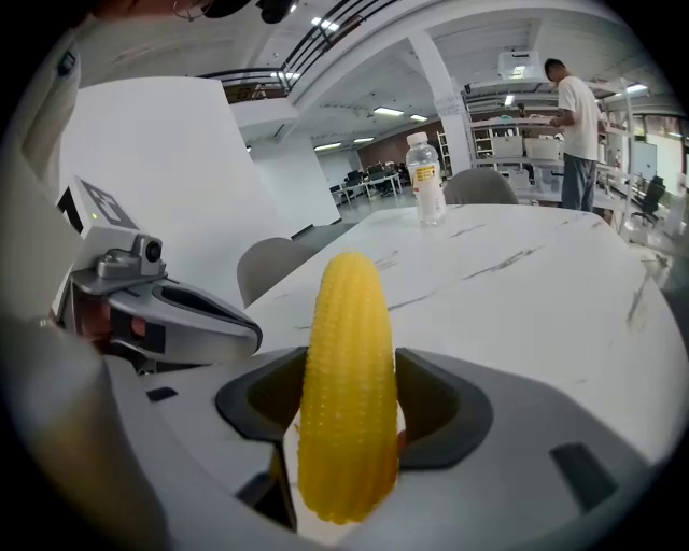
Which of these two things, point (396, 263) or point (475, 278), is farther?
point (396, 263)

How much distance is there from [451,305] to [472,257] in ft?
0.345

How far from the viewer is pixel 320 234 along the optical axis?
376.3 centimetres

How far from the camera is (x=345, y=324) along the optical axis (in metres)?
0.084

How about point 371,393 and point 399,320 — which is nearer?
point 371,393

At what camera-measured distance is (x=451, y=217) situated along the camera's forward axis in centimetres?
34.7

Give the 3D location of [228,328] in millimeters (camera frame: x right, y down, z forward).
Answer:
(-81, 39, 94)

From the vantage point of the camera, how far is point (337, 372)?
0.070 metres

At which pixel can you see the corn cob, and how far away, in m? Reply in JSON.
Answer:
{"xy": [347, 382], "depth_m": 0.068}

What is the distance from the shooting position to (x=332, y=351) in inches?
3.00

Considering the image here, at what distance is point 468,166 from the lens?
134.8 cm

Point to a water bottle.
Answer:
(427, 182)

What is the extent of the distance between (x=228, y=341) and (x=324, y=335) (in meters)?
0.071

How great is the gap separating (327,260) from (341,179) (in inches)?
236.62

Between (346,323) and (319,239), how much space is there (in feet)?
11.451

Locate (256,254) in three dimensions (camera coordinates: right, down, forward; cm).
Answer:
(-36.5, -7.3, 60.4)

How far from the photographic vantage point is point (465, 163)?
1354mm

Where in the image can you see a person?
[573,119]

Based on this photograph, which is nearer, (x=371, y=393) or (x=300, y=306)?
(x=371, y=393)

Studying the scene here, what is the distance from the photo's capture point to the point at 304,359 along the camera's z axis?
0.272 ft
